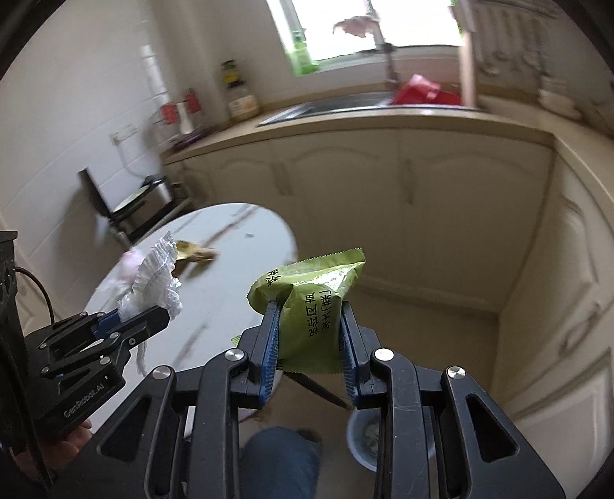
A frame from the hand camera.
Measured point to point, the grey bin at x=362, y=436 and the green snack packet at x=313, y=305 are 74.4 cm apart.
From the viewpoint of this photo, the green snack packet at x=313, y=305 is 10.3 cm away.
From the camera's viewpoint, the farther of the spot at pixel x=366, y=288 and the grey bin at x=362, y=436 is the spot at pixel x=366, y=288.
From the viewpoint of this photo, the spot at pixel x=312, y=366 is 10.1 cm away.
The camera's distance to the spot at pixel x=122, y=134 comes out to 101.8 cm.
The camera sees the spot at pixel x=199, y=162 at a depth of 107.6 cm.
